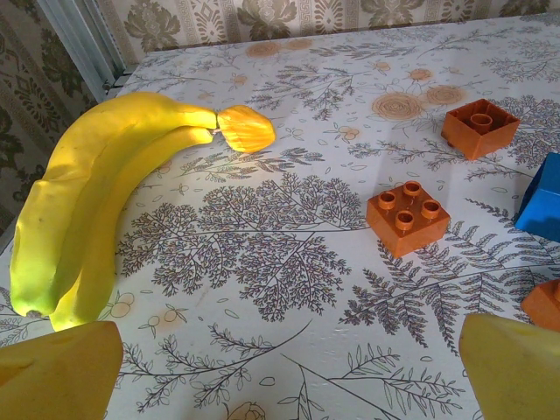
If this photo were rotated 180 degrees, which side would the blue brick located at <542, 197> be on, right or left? left
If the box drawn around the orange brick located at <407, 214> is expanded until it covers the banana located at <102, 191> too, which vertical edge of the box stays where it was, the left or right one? right
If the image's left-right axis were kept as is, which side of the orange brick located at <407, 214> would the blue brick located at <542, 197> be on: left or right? right
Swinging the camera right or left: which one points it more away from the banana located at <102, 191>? right
